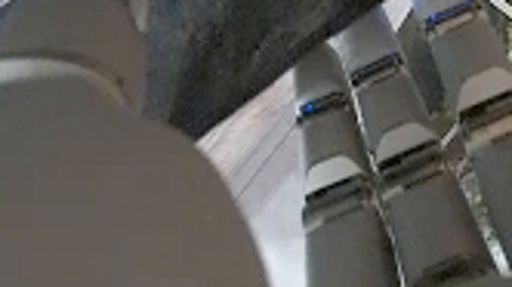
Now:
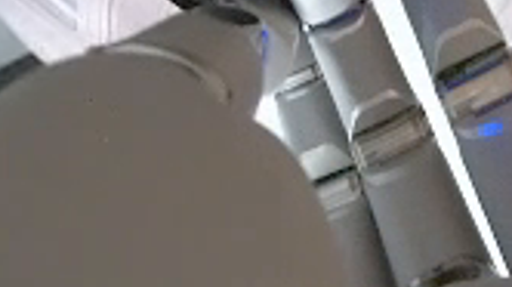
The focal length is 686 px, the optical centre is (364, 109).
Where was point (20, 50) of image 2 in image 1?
out of view
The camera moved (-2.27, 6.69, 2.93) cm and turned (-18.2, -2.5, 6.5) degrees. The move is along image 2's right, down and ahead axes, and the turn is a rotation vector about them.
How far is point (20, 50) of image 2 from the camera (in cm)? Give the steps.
Match in image 1: out of view, so can't triangulate
Depth ≈ 156.9 cm
